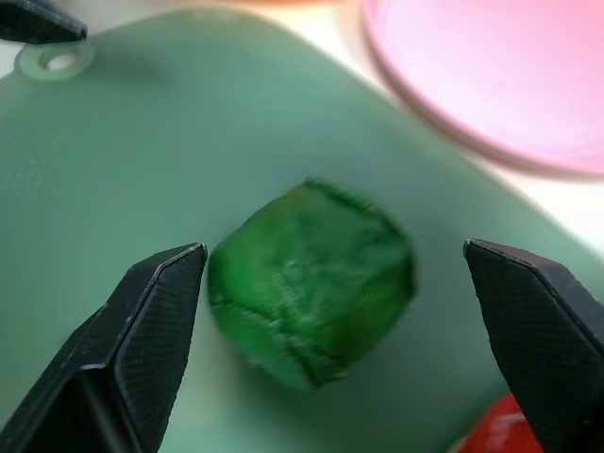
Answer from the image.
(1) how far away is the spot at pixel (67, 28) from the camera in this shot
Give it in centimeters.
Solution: ~12.5 cm
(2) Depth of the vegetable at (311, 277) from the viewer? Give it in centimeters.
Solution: ~9.1 cm
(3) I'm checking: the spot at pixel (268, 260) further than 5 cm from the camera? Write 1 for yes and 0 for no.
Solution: 1
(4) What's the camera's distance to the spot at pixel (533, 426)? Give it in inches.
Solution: ~2.8 in
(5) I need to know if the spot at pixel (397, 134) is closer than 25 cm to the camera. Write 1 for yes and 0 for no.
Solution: 1
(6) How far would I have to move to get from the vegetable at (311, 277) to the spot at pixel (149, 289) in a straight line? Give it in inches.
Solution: ~1.5 in
